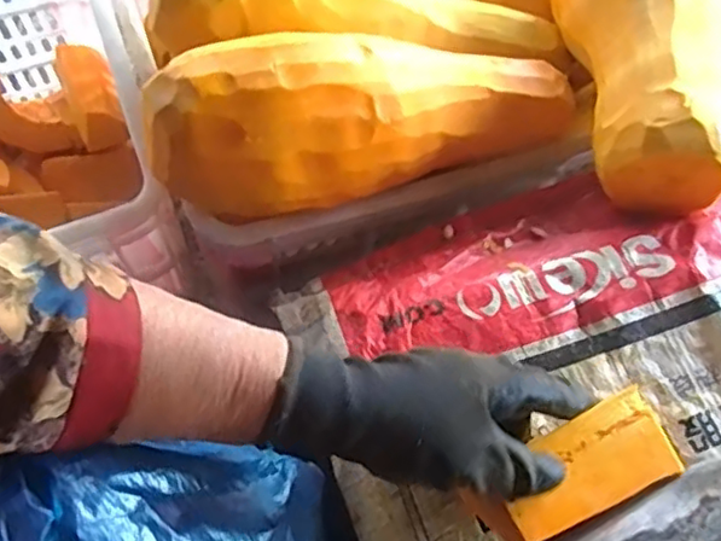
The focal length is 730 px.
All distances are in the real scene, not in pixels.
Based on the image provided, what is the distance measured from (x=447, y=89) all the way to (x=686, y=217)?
187mm

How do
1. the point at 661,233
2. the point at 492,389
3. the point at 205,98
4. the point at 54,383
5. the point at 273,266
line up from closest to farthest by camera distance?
the point at 54,383 < the point at 492,389 < the point at 205,98 < the point at 661,233 < the point at 273,266

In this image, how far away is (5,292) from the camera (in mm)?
271

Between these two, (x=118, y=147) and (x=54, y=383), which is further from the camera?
(x=118, y=147)

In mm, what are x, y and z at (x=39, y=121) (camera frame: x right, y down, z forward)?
(-347, -161, 779)

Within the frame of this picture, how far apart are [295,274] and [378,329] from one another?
0.492ft

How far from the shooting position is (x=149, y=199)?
51.7 cm

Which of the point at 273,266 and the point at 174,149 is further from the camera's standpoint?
the point at 273,266

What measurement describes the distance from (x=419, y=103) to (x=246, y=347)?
23.8 centimetres

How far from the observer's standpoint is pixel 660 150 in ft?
1.52

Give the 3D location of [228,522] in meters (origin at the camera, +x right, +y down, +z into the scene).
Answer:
(-0.062, 0.119, 0.343)

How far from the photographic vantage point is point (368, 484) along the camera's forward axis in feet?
1.38

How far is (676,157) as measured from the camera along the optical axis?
0.47 metres

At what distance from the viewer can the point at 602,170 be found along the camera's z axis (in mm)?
496

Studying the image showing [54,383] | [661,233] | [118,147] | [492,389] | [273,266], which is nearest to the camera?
[54,383]

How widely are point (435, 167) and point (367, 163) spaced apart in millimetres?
71

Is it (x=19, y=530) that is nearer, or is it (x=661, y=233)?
(x=19, y=530)

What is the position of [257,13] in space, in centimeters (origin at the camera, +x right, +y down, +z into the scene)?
(-7.1, -17.7, 50.0)

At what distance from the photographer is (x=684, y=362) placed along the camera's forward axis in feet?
1.49

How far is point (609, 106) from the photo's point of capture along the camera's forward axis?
1.638 feet

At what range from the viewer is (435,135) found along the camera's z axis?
50.4cm

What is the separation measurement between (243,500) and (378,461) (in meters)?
0.08
